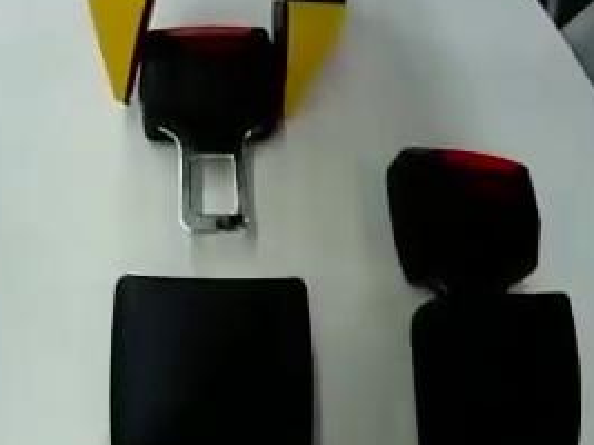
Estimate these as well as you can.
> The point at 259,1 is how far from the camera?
Around 22.3 centimetres
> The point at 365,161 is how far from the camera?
Around 18.4 centimetres
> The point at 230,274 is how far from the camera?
Around 15.1 centimetres
